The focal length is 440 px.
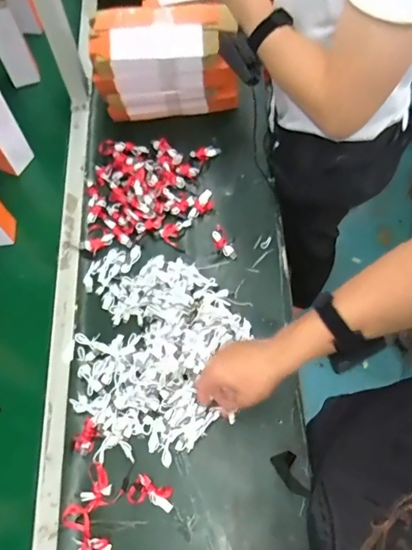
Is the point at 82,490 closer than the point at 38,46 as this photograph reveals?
Yes

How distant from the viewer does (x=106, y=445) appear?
2.288ft

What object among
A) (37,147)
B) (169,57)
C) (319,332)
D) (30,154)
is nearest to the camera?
(319,332)

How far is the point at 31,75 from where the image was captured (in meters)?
1.10

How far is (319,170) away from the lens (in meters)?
0.83

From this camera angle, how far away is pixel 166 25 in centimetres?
88.3

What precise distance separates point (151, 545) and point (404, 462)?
1.563ft

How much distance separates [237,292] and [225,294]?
2.6 centimetres

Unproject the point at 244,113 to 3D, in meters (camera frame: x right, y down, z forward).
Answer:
(0.086, -0.355, 1.013)

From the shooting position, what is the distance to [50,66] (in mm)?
1135

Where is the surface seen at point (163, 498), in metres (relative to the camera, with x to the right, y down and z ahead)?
(-0.067, 0.359, 0.662)

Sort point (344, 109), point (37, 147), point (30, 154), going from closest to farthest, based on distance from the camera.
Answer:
point (344, 109) → point (30, 154) → point (37, 147)

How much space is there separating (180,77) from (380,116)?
0.41 metres

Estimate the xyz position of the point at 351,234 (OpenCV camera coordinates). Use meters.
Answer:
(0.550, -0.146, 1.665)

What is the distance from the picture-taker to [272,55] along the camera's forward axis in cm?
62.5

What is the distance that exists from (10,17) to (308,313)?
3.067 ft

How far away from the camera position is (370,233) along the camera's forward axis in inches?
64.92

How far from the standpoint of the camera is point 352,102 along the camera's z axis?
24.33 inches

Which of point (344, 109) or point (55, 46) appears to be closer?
point (344, 109)

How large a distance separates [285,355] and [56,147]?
955 millimetres

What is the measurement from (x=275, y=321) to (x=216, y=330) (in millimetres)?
119

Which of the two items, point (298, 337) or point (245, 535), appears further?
point (245, 535)

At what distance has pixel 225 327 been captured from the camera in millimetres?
747
